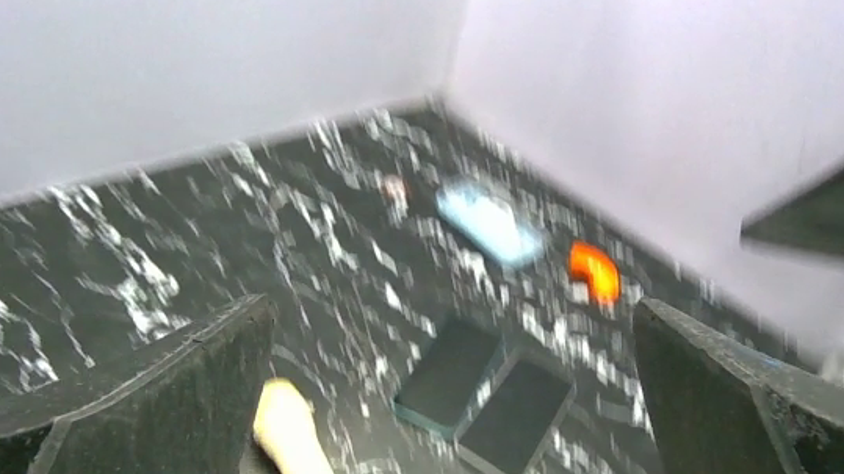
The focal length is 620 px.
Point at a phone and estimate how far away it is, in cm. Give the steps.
Position in the image: (511, 429)
Endpoints: (487, 400), (548, 439)
Size in pixels = sqrt((548 - 487)^2 + (439 - 400)^2) = 72 px
Physical size: about 6.8 cm
Depth = focal length * physical size / size in pixels = 620 * 6.8 / 72 = 58.6 cm
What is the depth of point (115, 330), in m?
0.57
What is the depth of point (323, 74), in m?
0.90
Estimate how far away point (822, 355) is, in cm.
78.7
